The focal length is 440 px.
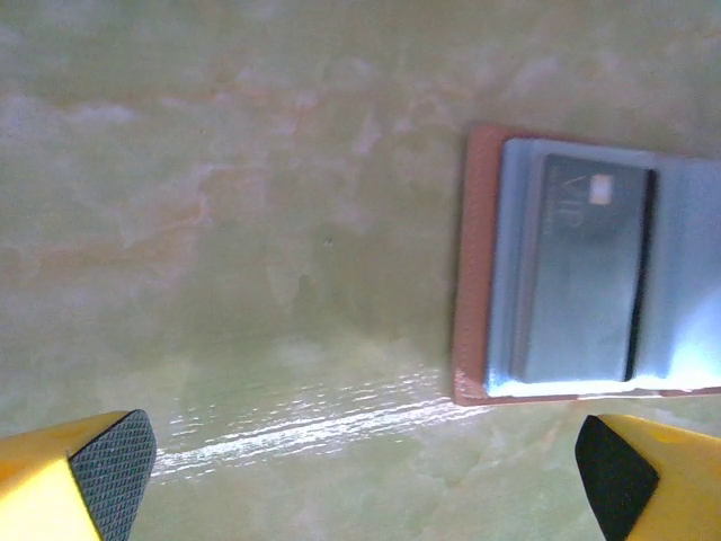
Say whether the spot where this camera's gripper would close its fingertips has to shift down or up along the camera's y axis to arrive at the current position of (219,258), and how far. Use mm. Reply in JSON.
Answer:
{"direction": "up", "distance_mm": 34}

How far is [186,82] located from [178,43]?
0.012 m

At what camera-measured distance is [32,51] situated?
0.128m

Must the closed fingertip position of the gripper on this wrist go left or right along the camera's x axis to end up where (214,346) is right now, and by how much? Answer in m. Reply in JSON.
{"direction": "left", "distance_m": 0.050}

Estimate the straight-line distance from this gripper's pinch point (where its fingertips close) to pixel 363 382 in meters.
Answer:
0.067

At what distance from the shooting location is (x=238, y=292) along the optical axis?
0.485 ft

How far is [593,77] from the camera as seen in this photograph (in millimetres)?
176

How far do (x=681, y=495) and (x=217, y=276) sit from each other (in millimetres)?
128

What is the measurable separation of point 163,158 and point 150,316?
5.0 centimetres

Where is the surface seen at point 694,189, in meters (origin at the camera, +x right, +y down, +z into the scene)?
(0.135, -0.032, 0.177)

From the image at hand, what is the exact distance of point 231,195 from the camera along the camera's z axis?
0.476ft

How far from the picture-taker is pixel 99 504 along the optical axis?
81 mm

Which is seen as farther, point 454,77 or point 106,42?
point 454,77

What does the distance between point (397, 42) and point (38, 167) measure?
0.122 metres

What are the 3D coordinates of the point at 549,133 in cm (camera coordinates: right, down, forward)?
(7.4, -5.4, 17.3)

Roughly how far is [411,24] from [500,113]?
0.046 meters

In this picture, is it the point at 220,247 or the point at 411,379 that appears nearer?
the point at 220,247

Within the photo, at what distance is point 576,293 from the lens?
168 mm

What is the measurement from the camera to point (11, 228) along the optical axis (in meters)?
0.130

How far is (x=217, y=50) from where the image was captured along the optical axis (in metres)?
0.140

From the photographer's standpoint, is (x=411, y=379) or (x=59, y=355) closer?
(x=59, y=355)

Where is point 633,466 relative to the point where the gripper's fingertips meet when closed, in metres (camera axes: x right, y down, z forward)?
(0.049, 0.006, -0.015)

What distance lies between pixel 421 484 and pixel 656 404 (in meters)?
0.115

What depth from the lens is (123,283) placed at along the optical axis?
0.139m

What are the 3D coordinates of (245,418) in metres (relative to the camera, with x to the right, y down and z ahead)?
(-0.040, 0.051, 0.152)
